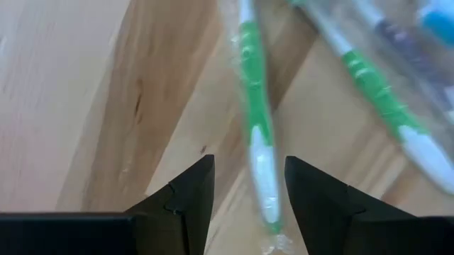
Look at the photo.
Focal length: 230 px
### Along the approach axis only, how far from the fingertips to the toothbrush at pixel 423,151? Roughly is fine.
approx. 3 cm

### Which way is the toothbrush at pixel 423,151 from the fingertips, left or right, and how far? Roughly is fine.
11 cm to the right

